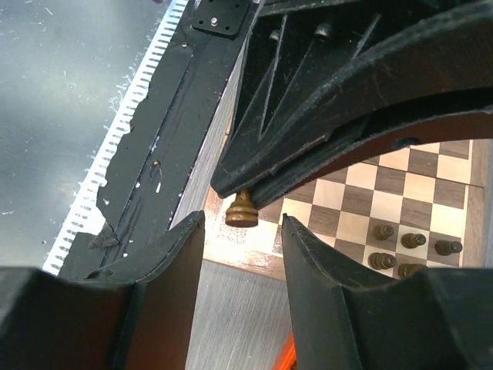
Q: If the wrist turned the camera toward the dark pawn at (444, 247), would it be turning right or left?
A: right
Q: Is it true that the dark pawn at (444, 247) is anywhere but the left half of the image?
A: yes
